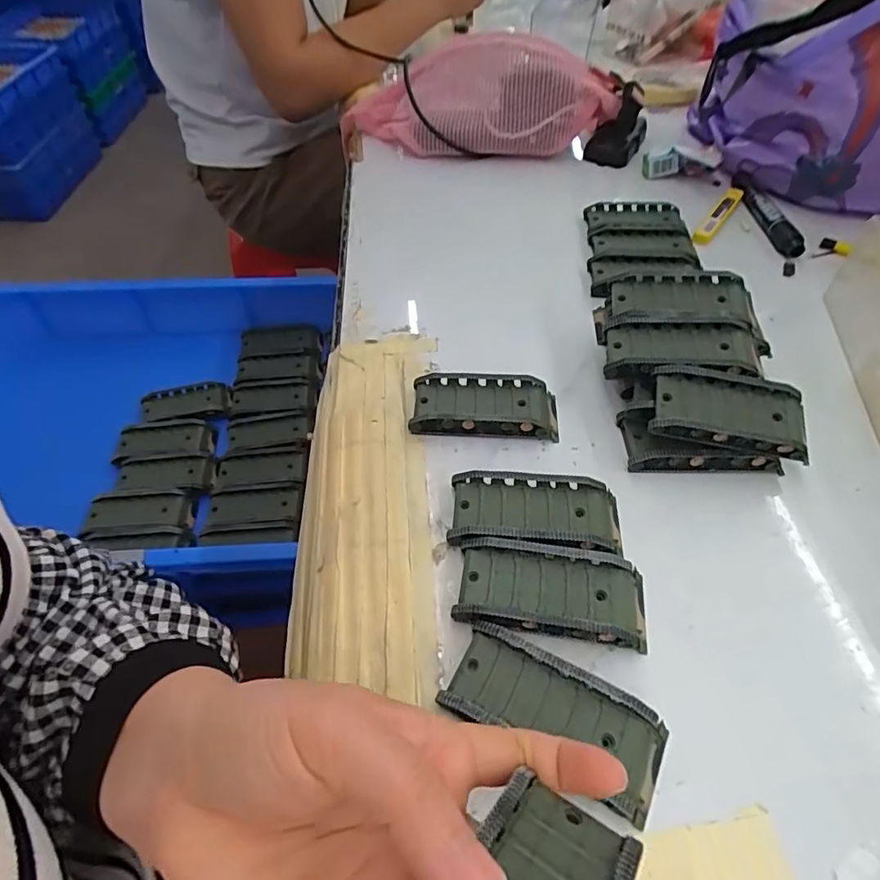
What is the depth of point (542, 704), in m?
0.235
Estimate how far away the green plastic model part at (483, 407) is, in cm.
36.2
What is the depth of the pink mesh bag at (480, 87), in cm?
60.3
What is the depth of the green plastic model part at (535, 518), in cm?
30.8
